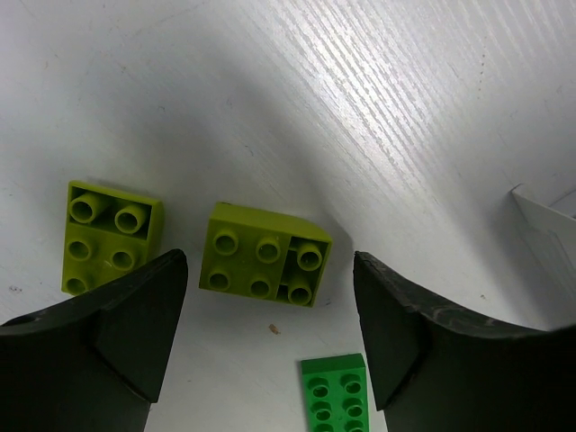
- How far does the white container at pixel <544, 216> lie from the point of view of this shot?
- 13.5 cm.
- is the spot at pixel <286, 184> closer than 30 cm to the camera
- Yes.
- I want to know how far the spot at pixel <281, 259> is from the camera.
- 13.5 cm.
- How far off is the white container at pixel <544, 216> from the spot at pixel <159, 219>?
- 15.0 cm.
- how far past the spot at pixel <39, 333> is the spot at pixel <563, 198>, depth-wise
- 8.8 cm.
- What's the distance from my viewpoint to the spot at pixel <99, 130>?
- 13.6 cm.
